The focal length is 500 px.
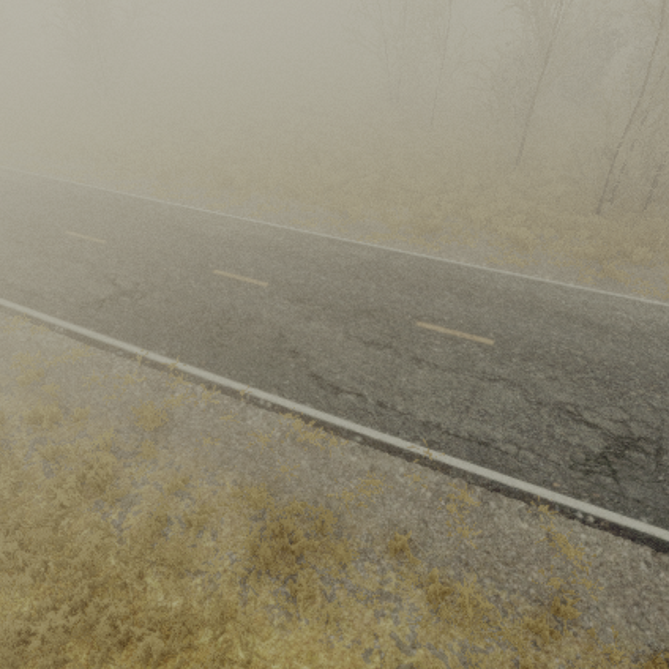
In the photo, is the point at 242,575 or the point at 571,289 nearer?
the point at 242,575

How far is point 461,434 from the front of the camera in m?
9.94

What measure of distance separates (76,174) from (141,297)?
1100 cm

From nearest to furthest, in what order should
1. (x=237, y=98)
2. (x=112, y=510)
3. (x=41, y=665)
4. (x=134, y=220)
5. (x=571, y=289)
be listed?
(x=41, y=665)
(x=112, y=510)
(x=571, y=289)
(x=134, y=220)
(x=237, y=98)

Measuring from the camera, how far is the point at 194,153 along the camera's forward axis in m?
22.2

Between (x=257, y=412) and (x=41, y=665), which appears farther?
(x=257, y=412)

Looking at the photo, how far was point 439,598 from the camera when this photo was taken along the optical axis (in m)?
7.54

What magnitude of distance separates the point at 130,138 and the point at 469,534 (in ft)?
77.9

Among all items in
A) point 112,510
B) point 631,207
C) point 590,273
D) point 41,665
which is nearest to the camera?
point 41,665

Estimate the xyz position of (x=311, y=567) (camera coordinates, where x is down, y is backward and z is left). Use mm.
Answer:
(3555, -7918, 393)

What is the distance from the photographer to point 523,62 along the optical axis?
25124 millimetres

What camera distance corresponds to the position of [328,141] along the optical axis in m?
24.0

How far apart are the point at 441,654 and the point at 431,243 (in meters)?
11.9

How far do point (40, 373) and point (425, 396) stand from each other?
839 cm

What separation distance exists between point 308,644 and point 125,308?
891cm

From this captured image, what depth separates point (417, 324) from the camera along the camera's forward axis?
1249cm

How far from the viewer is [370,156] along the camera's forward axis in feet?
73.4

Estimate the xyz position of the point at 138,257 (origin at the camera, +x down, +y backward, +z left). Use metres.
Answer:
(-2.32, -14.51, 5.93)

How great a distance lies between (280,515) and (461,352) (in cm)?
557

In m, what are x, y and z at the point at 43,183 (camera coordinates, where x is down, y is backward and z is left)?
(-6.14, -19.07, 11.84)

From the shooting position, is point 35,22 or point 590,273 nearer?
point 590,273

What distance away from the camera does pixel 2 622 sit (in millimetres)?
7062
